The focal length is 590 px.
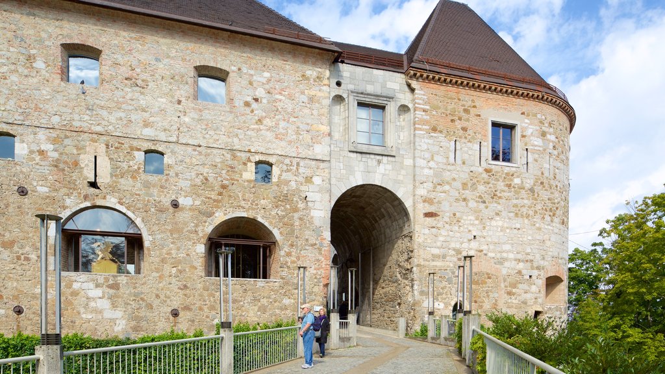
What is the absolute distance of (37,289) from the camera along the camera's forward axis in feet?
56.8

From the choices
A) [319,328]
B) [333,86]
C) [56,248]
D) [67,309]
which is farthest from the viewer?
[333,86]

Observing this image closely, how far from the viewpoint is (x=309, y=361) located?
13.2m

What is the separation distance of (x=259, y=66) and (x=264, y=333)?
1079 centimetres

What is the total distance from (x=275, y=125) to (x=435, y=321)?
347 inches

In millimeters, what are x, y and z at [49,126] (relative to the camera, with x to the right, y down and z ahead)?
(-8722, -1848, 18188)

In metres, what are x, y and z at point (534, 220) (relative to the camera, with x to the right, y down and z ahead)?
(8.42, 1.39, 24.61)

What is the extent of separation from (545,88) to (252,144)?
13.2m

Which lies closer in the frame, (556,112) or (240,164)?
(240,164)

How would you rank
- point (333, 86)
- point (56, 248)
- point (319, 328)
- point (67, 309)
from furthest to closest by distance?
point (333, 86) > point (67, 309) > point (319, 328) > point (56, 248)

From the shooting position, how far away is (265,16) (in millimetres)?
22547

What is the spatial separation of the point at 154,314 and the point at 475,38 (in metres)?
18.3

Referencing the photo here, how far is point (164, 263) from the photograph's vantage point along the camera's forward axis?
742 inches

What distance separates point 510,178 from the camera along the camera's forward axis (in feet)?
80.2

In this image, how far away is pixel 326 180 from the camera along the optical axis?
21.5 meters

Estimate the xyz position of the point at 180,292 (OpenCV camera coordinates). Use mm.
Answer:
(-4855, 3364, 18844)

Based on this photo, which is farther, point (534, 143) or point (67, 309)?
point (534, 143)

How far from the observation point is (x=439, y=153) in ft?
76.4

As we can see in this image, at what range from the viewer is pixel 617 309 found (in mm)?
28219

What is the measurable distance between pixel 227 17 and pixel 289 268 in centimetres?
922

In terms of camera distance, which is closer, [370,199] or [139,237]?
[139,237]

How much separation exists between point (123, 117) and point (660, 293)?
2345cm

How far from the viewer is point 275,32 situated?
838 inches
